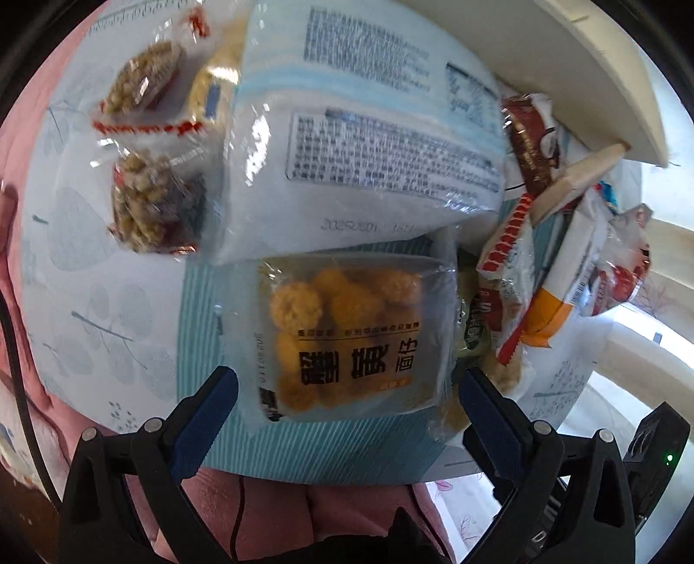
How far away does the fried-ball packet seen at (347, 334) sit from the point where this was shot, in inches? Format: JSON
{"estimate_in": 4.3}
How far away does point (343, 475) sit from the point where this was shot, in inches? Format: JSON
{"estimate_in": 7.7}
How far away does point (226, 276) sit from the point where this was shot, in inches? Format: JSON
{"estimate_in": 5.2}
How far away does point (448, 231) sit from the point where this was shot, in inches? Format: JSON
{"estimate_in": 4.6}
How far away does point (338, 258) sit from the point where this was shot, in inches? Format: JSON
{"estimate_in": 4.2}
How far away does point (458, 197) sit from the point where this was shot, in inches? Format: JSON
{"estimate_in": 4.0}
